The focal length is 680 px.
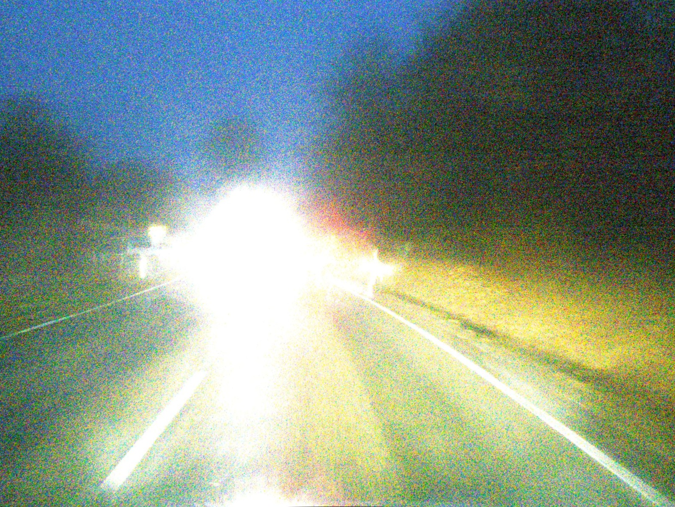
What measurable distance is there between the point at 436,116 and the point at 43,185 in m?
17.8

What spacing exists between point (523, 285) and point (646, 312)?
19.8 feet

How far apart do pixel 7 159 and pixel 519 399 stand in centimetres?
2774

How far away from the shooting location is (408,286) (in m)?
24.9

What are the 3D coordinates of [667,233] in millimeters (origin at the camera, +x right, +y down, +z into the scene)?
(6072, -351, 12499)

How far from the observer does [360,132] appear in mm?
45408

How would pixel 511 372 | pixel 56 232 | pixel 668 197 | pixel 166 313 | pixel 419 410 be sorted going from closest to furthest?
pixel 419 410 → pixel 511 372 → pixel 668 197 → pixel 166 313 → pixel 56 232

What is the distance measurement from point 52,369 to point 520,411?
5587mm

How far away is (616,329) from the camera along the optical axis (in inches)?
388

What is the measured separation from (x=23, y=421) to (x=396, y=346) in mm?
6115

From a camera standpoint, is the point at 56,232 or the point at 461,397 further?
the point at 56,232

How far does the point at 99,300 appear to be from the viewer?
705 inches

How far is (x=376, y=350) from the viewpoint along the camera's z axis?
1045cm

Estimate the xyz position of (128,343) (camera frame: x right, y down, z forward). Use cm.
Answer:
(-327, 134, 1070)

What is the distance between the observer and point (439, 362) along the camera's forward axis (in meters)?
9.57

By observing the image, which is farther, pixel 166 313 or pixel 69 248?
pixel 69 248

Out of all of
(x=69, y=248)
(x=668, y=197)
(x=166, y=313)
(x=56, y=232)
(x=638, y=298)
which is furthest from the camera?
(x=69, y=248)

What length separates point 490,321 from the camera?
1410 centimetres

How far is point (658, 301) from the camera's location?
32.0 ft

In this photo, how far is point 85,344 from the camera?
1056 cm

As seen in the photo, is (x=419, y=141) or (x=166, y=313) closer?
(x=166, y=313)

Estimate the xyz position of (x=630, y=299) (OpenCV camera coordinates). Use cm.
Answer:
(463, 69, 1074)

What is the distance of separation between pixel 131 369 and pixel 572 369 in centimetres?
554
